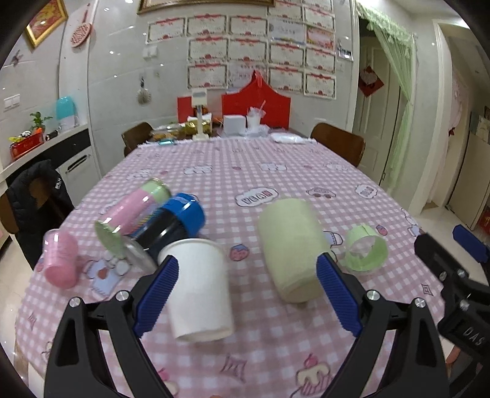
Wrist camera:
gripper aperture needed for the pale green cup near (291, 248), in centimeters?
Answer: 7.2 cm
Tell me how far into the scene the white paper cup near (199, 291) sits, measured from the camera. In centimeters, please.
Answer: 14.5 cm
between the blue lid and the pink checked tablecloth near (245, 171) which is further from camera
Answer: the pink checked tablecloth
